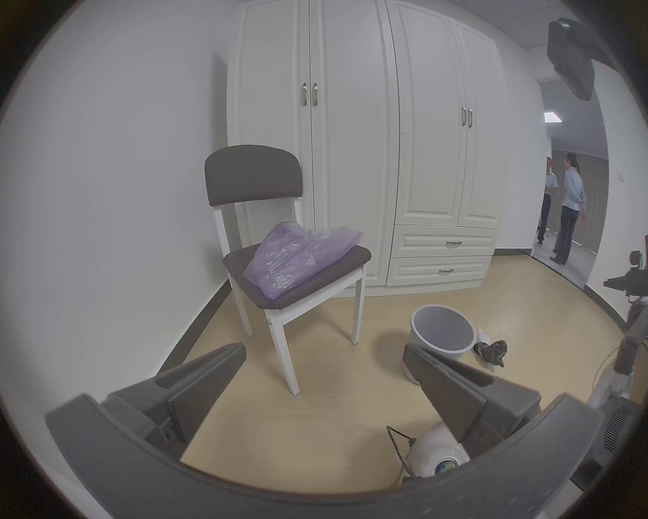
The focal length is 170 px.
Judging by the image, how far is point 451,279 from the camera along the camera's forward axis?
0.973 m

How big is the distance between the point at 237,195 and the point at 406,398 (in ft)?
3.009

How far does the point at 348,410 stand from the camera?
1.511ft

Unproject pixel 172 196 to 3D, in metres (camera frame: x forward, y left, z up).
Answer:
(0.597, 0.663, 0.281)

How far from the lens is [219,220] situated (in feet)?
1.788

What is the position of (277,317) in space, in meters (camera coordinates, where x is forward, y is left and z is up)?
(0.362, 0.098, -0.124)

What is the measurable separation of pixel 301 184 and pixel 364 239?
40.8 cm

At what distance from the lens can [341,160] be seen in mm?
712

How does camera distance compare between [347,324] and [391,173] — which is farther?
[347,324]

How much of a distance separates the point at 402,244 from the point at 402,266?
13.5 cm

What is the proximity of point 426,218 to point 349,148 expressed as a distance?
0.517 meters

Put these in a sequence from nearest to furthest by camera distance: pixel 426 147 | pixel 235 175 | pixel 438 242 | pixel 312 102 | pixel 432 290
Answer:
pixel 235 175 → pixel 312 102 → pixel 426 147 → pixel 438 242 → pixel 432 290

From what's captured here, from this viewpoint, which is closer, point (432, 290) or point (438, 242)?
point (438, 242)

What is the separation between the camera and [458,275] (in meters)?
0.962

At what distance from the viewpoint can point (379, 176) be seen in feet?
2.421

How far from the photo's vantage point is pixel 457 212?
0.795 metres

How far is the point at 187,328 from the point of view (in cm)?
66.0

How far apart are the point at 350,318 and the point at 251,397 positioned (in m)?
0.583

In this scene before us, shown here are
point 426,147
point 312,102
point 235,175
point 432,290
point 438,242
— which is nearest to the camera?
point 235,175

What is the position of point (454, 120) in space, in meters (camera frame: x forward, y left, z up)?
(0.590, -0.656, 0.694)

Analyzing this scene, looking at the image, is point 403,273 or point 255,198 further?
point 403,273

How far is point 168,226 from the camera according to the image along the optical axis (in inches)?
23.14

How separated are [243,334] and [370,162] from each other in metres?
1.004
